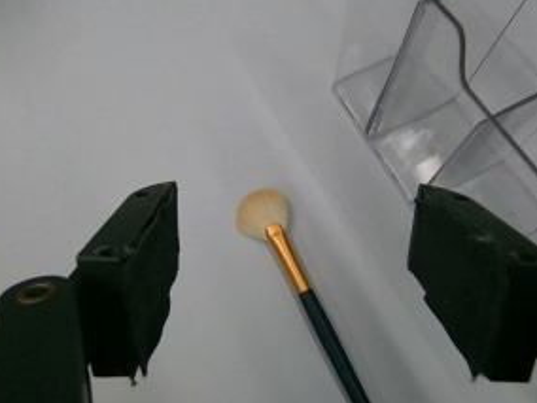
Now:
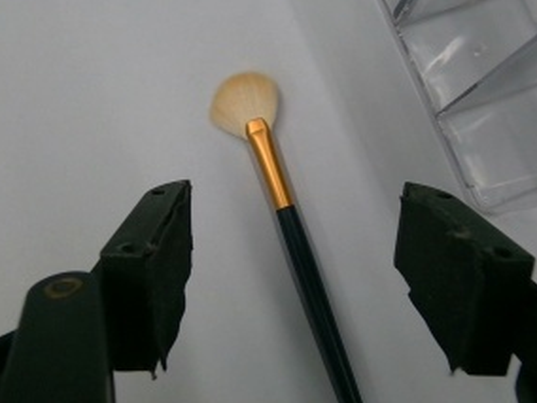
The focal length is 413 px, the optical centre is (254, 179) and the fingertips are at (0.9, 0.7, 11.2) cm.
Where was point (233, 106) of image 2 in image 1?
[254, 216]
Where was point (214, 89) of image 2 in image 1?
[238, 204]
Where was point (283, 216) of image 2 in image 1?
[305, 298]
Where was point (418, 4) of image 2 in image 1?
[383, 121]
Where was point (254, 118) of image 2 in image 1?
[271, 223]
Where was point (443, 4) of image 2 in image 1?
[401, 119]
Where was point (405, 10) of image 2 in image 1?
[374, 126]
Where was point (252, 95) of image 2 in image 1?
[267, 205]
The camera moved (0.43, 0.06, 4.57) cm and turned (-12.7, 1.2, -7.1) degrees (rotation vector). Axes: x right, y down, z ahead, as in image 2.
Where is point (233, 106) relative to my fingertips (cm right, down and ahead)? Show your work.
In image 1: (254, 216)
Lens distortion: small
Without the rotation = (254, 216) rotated by (12.7, -1.2, 7.1) degrees = (246, 123)
Disparity in y = 123 - 106 = 17 px
Pixels from centre = 123 - 179 = -56 px
Depth = (focal length * move down - pixels from centre * move ahead) / disparity = (413 * 0.06 - (-56) * 4.57) / 17 = (24.78 - (-255.92)) / 17 = 280.7 / 17 = 16.5 cm
Right of the camera = (x - centre x) * depth / focal length = (233 - 254) * 16.5 / 413 = -0.8 cm
Down from the camera = (y - centre y) * depth / focal length = (106 - 179) * 16.5 / 413 = -2.9 cm
Offset = (right, down, depth) - fingertips = (-0.8, -2.9, 16.5) - (0.9, 0.7, 11.2) = (-1.7, -3.6, 5.3) cm
Between the fingers? no
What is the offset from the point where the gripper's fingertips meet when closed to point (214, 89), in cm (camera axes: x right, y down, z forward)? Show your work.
In image 1: (238, 204)
Lens distortion: small
Without the rotation = (238, 204) rotated by (12.7, -1.2, 7.1) degrees = (232, 109)
Disparity in y = 109 - 89 = 20 px
Pixels from centre = 109 - 179 = -70 px
Depth = (focal length * move down - pixels from centre * move ahead) / disparity = (413 * 0.06 - (-70) * 4.57) / 20 = (24.78 - (-319.9)) / 20 = 344.68 / 20 = 17.2 cm
Right of the camera = (x - centre x) * depth / focal length = (214 - 254) * 17.2 / 413 = -1.7 cm
Down from the camera = (y - centre y) * depth / focal length = (89 - 179) * 17.2 / 413 = -3.7 cm
Offset = (right, down, depth) - fingertips = (-1.7, -3.7, 17.2) - (0.9, 0.7, 11.2) = (-2.6, -4.4, 6.0) cm
Between the fingers? no
